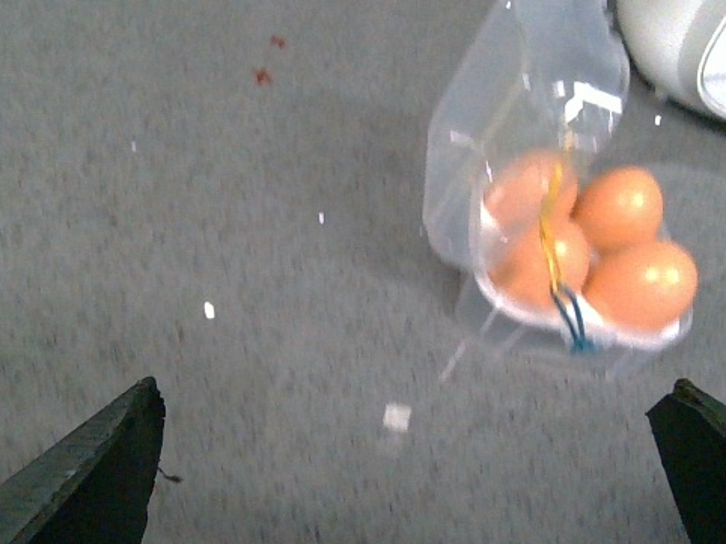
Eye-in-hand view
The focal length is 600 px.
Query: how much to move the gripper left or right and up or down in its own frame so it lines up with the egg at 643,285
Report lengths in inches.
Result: right by 4.4 in; down by 2.2 in
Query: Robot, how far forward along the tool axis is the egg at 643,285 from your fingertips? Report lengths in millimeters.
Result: 133 mm
